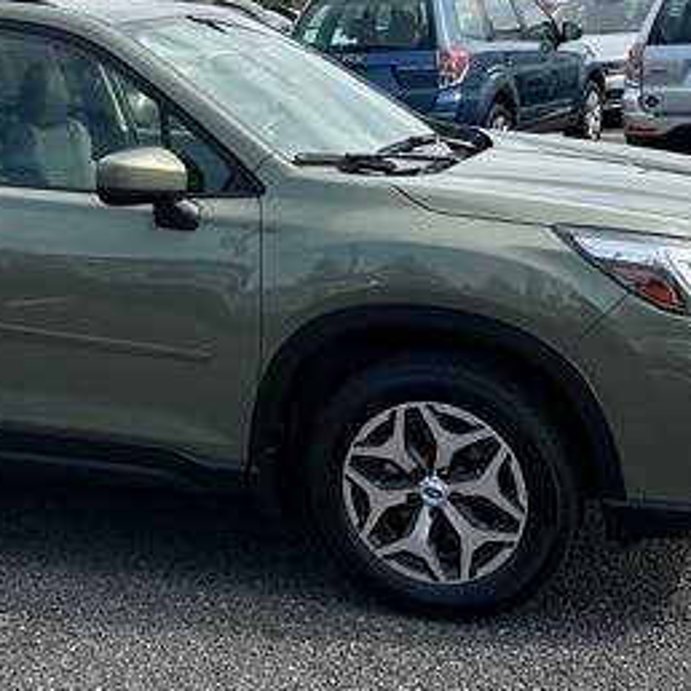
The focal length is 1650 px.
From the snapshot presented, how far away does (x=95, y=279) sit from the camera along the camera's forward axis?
4412 millimetres

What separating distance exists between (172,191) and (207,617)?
44.0 inches

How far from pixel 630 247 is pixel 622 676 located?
1.03 m

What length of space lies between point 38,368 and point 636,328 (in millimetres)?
1595

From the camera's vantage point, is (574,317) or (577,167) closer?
(574,317)

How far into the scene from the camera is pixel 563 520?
4260 millimetres

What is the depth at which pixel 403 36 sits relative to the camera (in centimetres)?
1333

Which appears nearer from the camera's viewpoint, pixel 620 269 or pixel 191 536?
pixel 620 269

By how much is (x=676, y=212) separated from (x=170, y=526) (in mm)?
1803

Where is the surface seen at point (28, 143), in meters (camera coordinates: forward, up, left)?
(4.62, 0.57, 0.90)

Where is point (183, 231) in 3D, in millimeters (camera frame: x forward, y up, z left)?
(4362, 301, 428)

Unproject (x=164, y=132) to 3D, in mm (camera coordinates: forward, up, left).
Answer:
(4504, 585, 495)

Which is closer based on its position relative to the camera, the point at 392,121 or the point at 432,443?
the point at 432,443

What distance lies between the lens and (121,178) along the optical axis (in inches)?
166

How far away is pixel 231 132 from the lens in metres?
4.45

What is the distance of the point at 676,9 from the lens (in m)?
12.5

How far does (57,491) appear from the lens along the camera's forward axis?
5.42 metres

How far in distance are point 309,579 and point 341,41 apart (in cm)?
926

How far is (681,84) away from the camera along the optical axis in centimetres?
1230

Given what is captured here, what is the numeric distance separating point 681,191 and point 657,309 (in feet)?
2.11

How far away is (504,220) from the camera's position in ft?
13.9
